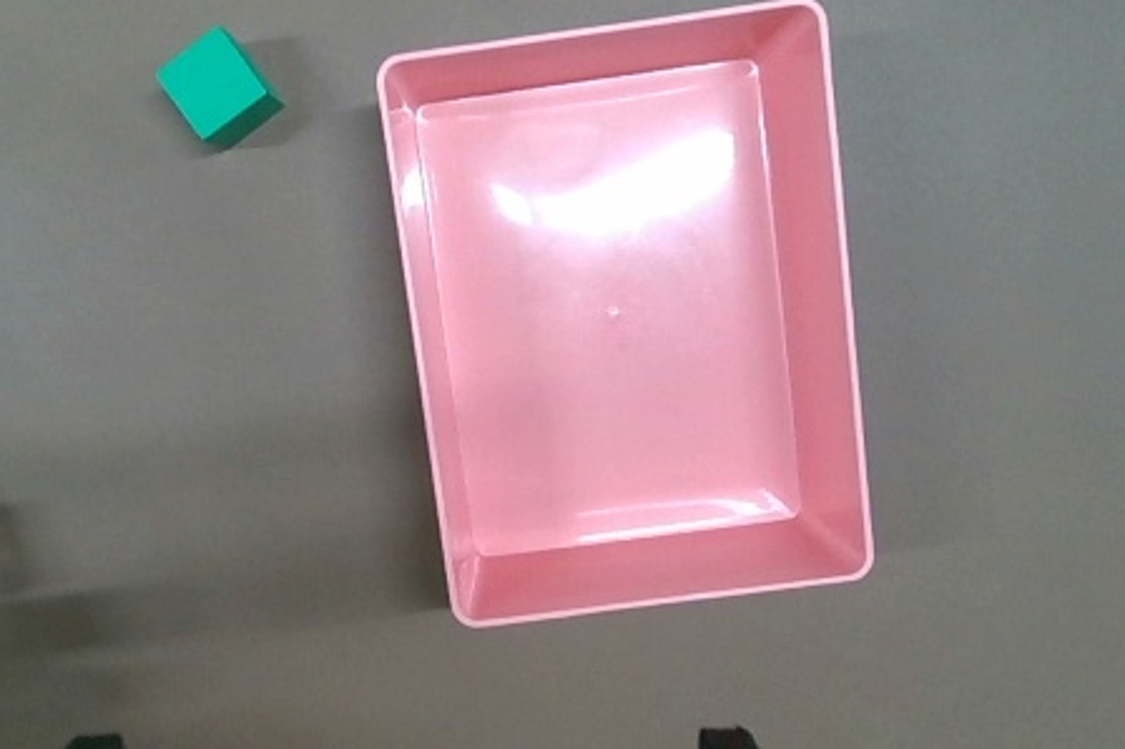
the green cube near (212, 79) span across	5.1 centimeters
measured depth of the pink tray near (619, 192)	61.6 centimeters
